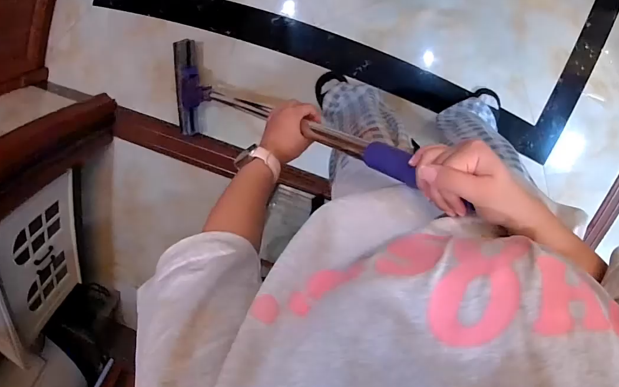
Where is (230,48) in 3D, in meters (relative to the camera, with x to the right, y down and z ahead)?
(-0.299, -0.511, 1.191)

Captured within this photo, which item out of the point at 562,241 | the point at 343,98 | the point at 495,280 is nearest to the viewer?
the point at 495,280

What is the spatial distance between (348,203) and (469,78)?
98.2cm

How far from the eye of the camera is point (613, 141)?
1079 mm

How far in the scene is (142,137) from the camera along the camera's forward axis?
1348 mm

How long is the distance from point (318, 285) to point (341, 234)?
5.6 centimetres

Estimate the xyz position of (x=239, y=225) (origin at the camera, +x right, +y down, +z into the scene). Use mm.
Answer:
(-80, 35, 401)

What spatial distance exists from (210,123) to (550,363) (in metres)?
1.287

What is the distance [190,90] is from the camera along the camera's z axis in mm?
1155

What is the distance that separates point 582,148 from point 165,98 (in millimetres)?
1619

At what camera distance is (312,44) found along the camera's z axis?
116.3cm

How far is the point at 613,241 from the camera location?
1.501m

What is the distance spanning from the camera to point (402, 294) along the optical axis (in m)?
0.211

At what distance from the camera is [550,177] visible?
1.223 meters

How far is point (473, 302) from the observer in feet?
0.628

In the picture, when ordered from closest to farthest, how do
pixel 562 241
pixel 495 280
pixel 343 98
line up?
pixel 495 280, pixel 562 241, pixel 343 98

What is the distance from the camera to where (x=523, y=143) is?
1162 mm

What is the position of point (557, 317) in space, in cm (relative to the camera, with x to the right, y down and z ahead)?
(14.1, 7.2, 16.3)

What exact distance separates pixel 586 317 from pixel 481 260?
0.080 m

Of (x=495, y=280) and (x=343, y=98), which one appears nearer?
(x=495, y=280)

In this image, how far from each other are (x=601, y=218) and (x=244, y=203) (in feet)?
5.075

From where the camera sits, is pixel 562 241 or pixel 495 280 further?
pixel 562 241
